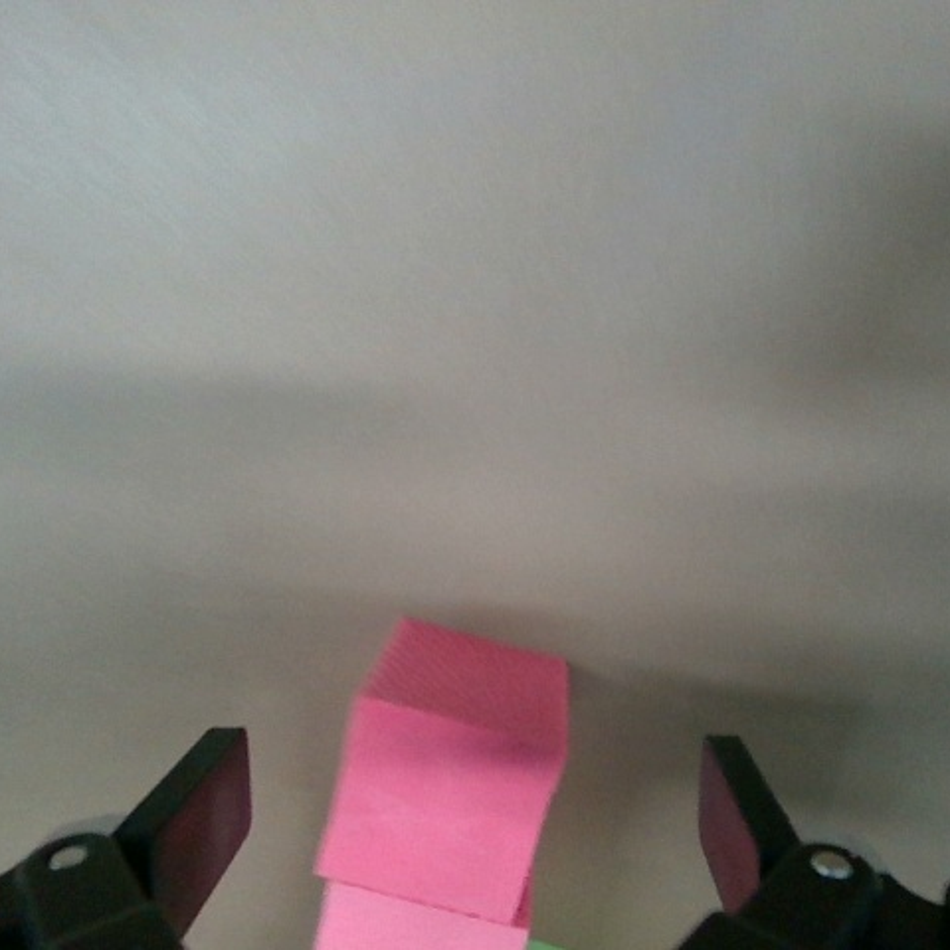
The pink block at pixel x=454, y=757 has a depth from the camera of 21 centimetres.
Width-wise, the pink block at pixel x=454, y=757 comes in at 6 centimetres.
